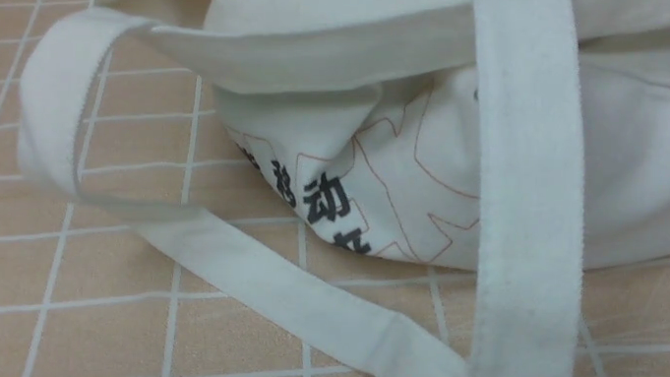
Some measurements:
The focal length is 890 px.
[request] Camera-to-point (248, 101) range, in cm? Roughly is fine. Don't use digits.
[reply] thirty centimetres
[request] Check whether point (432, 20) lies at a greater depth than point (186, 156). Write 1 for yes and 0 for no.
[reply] 0
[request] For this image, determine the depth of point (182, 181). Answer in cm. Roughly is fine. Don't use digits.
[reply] thirty-seven centimetres
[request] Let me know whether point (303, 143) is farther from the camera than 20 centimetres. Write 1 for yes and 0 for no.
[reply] 1
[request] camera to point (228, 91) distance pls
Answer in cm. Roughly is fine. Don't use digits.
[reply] twenty-eight centimetres
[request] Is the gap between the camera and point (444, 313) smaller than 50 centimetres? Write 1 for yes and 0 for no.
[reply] 1
